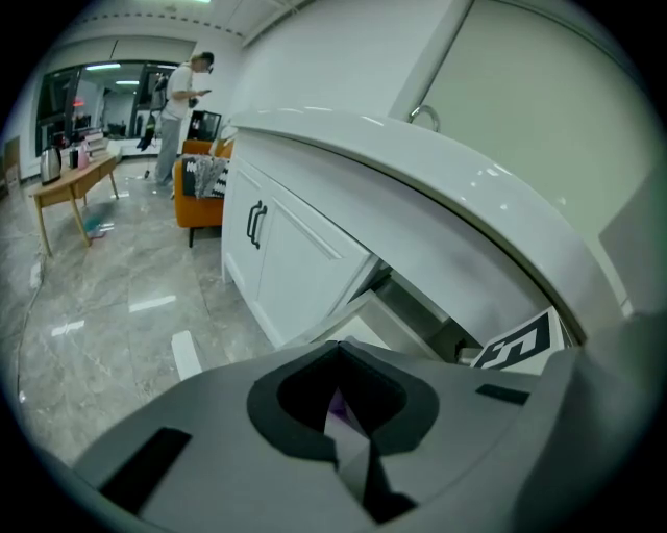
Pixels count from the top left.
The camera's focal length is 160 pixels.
Find the depth of the spot at 424,184. Reply in plain English.
Answer:
Depth: 11.6 cm.
Check which of the spot at 225,344 and the spot at 231,314 is farther from the camera. Reply in plain English.
Answer:
The spot at 231,314 is further away.
Which is the far one, the spot at 365,170 or the spot at 263,236? Reply in plain English.
Answer:
The spot at 263,236 is the more distant one.
